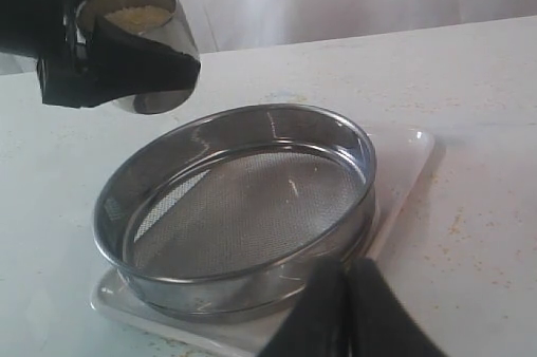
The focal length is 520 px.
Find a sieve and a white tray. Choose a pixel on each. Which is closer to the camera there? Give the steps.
Sieve: pixel (217, 221), depth ≈ 42.4 cm
White tray: pixel (403, 147), depth ≈ 46.8 cm
Depths: 42.4 < 46.8
Closer: sieve
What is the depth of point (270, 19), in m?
0.810
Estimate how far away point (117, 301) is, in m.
0.372
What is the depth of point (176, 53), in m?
0.302
